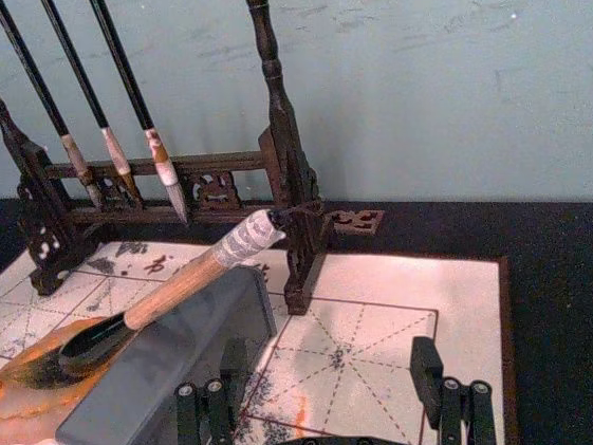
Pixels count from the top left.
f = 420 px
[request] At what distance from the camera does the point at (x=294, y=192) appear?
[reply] Estimated at 11.6 in.
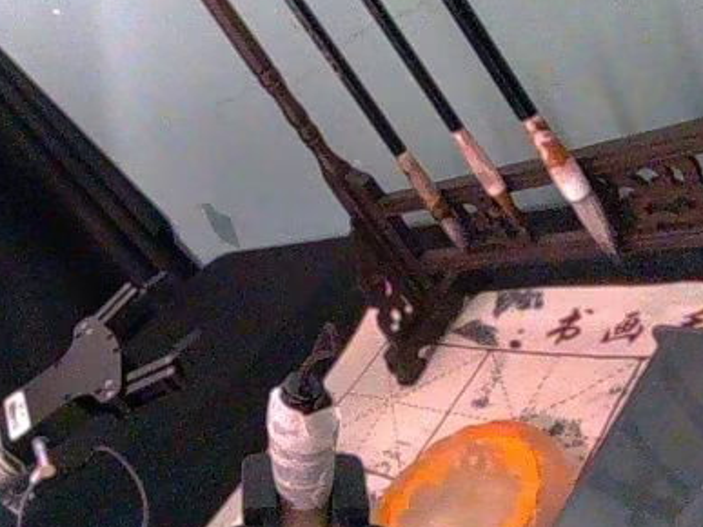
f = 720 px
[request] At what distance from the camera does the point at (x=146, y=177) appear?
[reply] Estimated at 37.6 in.
